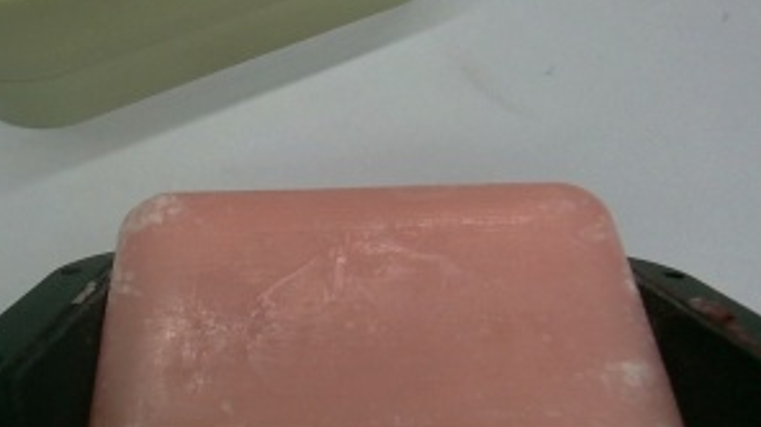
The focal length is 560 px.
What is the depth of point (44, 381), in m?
0.066
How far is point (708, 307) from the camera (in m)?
0.073
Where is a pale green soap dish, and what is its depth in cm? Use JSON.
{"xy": [80, 27], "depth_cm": 11.1}
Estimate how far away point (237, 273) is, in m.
0.075
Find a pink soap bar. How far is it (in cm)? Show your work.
Location: (384, 394)
Edges: (98, 372), (662, 372)
Size in the image = 662 - 98 = 564 px
True size ≈ 7.1 cm
Distance = focal length · true size / size in the image = 560 · 7.1 / 564 = 7.0 cm
